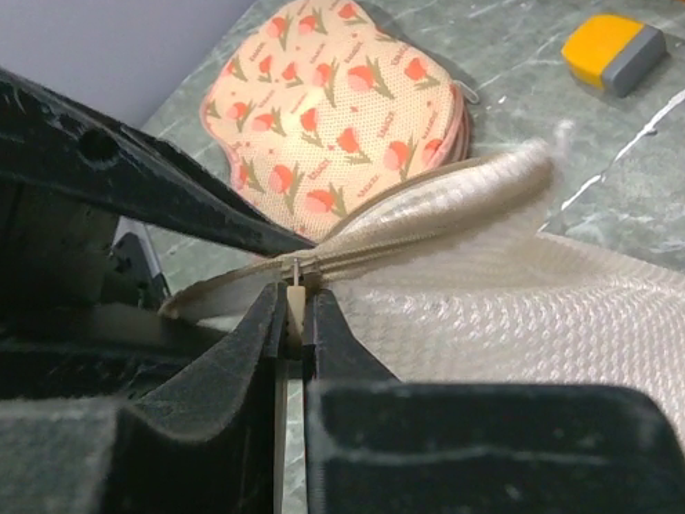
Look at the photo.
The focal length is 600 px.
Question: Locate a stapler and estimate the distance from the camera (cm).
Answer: not found

Question: Less than 23cm from the camera: is that where the small orange-grey block is? Reply YES or NO.
Answer: NO

